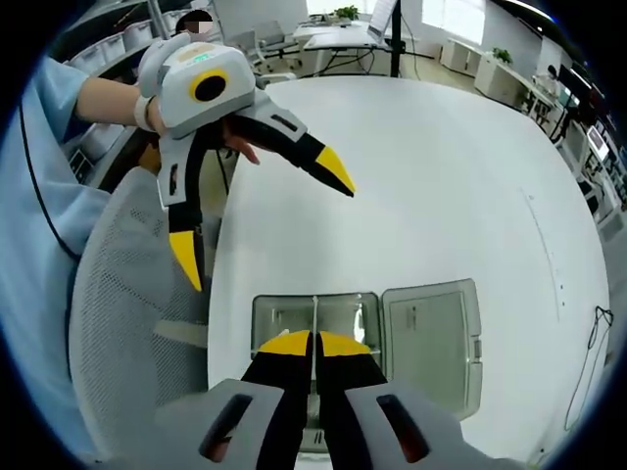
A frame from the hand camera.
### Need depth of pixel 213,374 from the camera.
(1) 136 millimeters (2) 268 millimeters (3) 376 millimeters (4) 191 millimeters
(4)

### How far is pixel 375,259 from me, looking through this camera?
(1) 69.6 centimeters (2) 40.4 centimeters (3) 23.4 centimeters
(3)

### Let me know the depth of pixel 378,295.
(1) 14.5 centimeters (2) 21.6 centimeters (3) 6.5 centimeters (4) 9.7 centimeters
(2)

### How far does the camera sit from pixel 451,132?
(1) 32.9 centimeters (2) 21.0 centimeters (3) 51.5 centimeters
(1)

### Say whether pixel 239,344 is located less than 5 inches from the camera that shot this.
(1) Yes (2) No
(2)

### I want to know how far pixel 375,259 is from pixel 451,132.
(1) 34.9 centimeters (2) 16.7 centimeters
(1)

